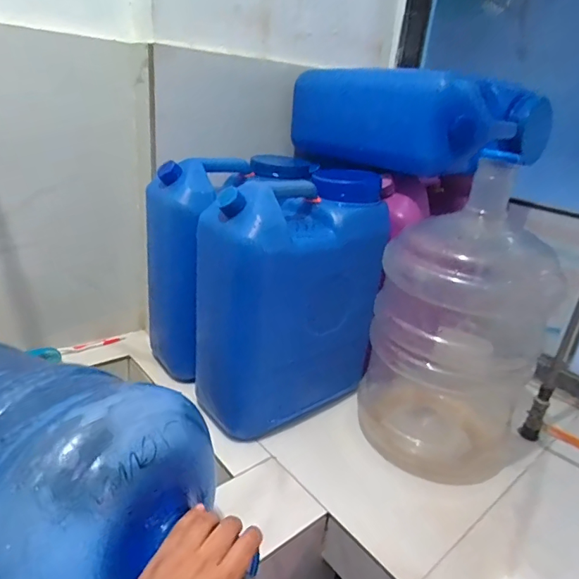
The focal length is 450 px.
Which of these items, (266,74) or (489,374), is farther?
(266,74)

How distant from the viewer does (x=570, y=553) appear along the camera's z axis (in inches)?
24.86

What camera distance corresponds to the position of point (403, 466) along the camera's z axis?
28.96 inches

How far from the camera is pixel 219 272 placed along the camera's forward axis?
2.156ft

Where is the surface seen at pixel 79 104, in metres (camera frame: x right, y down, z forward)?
(-0.377, -0.332, 0.802)

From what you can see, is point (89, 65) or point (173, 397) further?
point (89, 65)

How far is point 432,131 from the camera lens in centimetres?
71.9

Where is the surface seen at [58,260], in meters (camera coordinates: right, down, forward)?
(-0.455, -0.058, 0.881)

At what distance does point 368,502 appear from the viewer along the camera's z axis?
0.663 metres

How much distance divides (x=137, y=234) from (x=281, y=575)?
688 millimetres

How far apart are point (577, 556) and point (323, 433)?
15.72 inches

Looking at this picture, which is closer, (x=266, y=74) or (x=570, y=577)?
(x=570, y=577)

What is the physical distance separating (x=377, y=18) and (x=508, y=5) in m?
1.342

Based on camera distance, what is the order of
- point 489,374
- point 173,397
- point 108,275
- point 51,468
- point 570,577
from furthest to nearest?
1. point 108,275
2. point 489,374
3. point 570,577
4. point 173,397
5. point 51,468

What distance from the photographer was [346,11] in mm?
1076

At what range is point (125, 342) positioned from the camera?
97.3cm

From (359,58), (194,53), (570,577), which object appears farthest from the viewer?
(359,58)

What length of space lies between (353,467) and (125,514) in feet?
1.440

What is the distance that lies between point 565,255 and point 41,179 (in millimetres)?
1096

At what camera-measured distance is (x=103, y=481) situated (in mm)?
366

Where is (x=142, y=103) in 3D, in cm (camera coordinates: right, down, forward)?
(-27.7, -35.1, 84.2)

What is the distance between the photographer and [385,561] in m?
0.590

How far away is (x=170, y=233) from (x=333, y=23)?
0.713m
